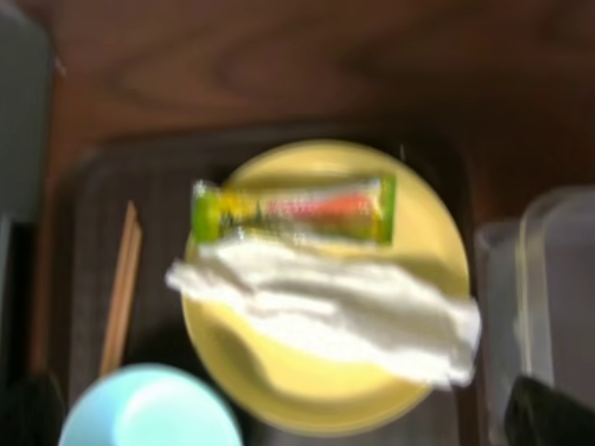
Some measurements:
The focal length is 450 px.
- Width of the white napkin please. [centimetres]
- approx. 6.4 cm
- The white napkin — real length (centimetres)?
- approx. 19.0 cm
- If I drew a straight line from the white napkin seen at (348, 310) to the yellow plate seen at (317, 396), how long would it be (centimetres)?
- approx. 6.3 cm
